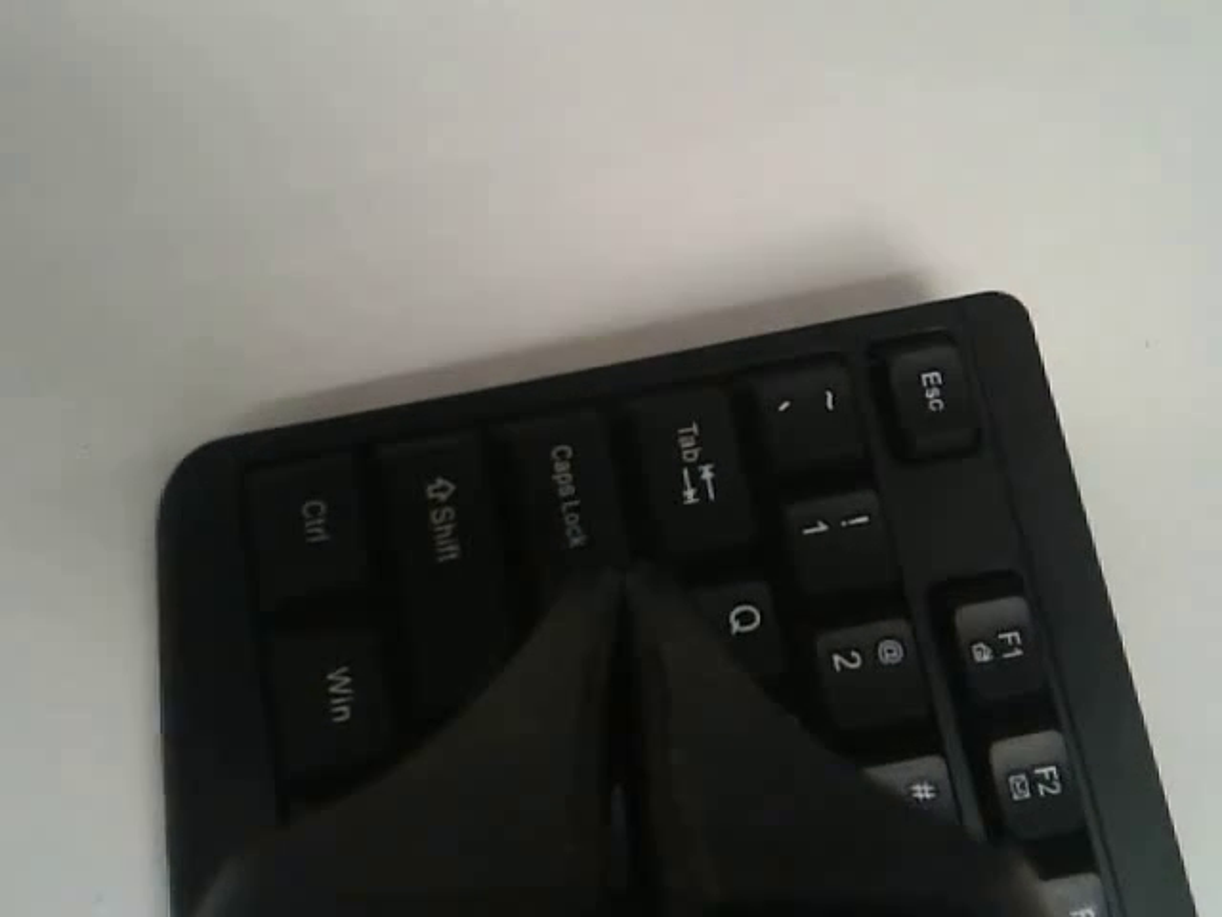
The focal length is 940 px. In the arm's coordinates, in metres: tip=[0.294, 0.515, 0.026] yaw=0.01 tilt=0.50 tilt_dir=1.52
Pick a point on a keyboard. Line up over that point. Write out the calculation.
Keyboard: pixel (854, 488)
Going straight down, the gripper lands at: (606, 656)
Gap right in the image ≈ 0.035 m
Gap up in the image ≈ 0.027 m
Image right, in the arm's axes = (cos(yaw), sin(yaw)) = (cos(0.01), sin(0.01)) = (1.000, 0.010)
Image up, in the arm's axes = (-sin(yaw), cos(yaw)) = (-0.010, 1.000)
Move = gap right × image right + gap up × image up = 0.035 × (1.000, 0.010) + 0.027 × (-0.010, 1.000) = (0.035, 0.027) m
Goal = tip + move = (0.294, 0.515) + (0.035, 0.027) = (0.329, 0.542) m
Distance to move = √(0.035² + 0.027²) = 0.044 m
Lined up before the move (within 0.02 m)? 0.044 ≥ 0.02, so no
